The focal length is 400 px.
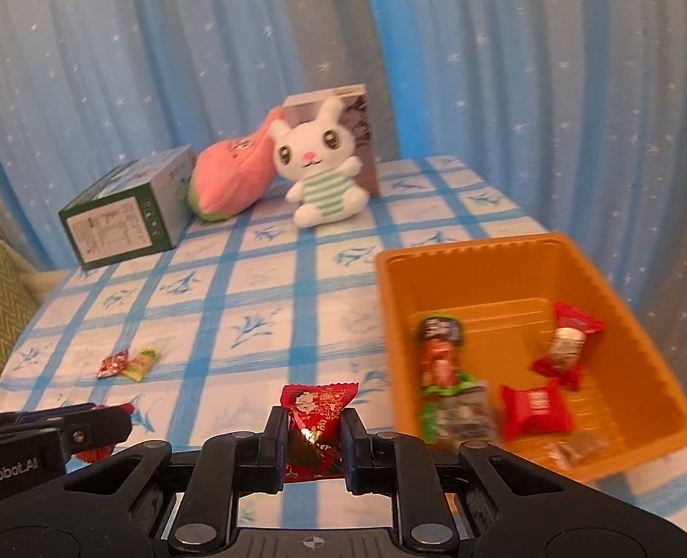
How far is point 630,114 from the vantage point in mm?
696

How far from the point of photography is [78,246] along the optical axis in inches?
24.67

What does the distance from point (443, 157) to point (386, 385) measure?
0.631m

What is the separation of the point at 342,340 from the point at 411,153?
605 millimetres

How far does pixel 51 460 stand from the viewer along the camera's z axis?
99mm

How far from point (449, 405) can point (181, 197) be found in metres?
0.619

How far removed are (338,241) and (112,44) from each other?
792mm

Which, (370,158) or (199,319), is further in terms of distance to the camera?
(370,158)

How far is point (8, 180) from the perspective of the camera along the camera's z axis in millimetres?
1057

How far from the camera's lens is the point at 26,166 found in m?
1.032

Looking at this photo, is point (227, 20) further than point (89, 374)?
Yes

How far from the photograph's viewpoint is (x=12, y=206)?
1.111 meters

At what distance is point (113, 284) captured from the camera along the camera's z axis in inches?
23.22

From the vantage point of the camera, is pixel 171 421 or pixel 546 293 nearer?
pixel 171 421

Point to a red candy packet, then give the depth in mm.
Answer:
(316,431), 129 mm

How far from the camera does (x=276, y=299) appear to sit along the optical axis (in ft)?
1.591

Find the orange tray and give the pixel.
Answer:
(647, 368)

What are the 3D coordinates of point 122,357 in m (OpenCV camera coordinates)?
(-0.256, 0.087, 0.412)

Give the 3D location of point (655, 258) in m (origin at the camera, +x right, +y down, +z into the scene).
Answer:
(0.867, -0.085, 0.874)
